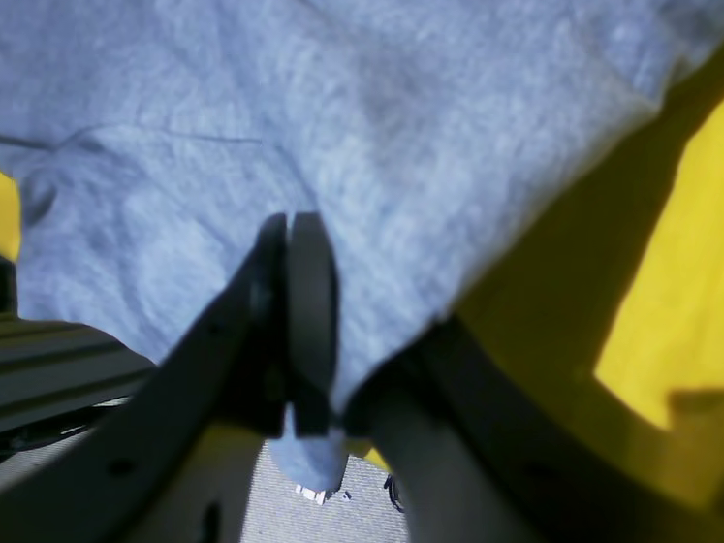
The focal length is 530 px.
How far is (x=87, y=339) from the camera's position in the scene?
0.380 metres

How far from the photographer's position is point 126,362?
41.3cm

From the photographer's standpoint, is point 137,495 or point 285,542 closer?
point 137,495

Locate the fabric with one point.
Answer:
(391, 227)

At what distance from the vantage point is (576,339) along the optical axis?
0.170 metres

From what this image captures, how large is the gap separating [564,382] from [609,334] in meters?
0.020

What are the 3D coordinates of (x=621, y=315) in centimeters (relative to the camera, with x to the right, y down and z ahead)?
(7.8, 1.3, 16.5)

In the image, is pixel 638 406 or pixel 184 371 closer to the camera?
pixel 184 371

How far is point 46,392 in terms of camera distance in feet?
1.150

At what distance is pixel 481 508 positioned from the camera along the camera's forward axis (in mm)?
63

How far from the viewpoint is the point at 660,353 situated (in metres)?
0.162

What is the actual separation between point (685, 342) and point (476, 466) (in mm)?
125

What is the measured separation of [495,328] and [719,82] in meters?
0.093

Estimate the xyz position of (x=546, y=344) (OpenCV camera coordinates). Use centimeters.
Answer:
(5.8, 2.3, 17.3)

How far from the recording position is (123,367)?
409 millimetres

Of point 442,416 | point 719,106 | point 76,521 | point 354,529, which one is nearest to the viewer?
point 76,521

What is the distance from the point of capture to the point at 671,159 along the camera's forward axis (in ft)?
0.522

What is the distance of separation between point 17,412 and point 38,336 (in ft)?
0.166
